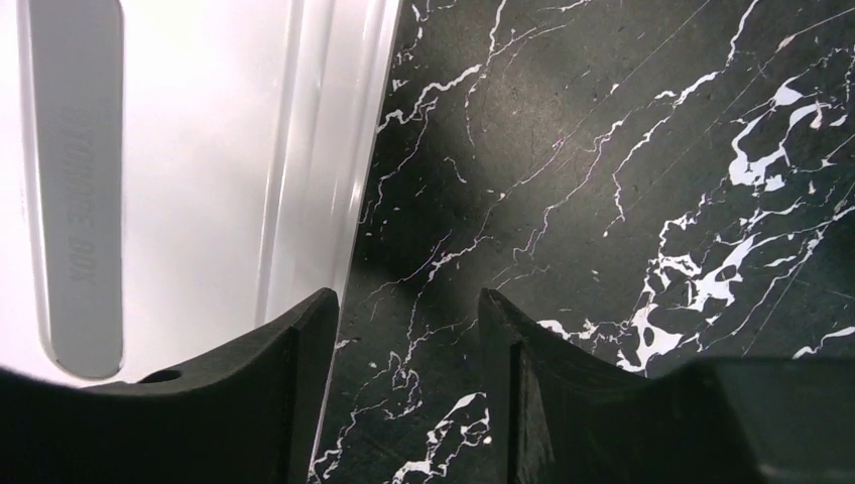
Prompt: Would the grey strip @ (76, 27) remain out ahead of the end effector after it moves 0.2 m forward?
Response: No

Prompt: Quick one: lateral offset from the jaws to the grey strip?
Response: 0.117 m left

